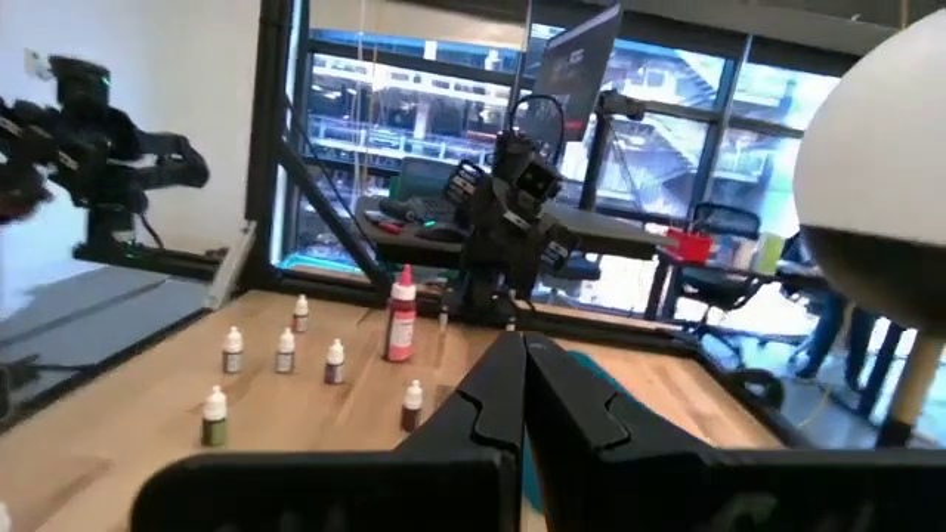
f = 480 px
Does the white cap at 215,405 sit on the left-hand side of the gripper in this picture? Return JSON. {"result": true}
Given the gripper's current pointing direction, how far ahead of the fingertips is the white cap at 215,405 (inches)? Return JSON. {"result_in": 8.7}
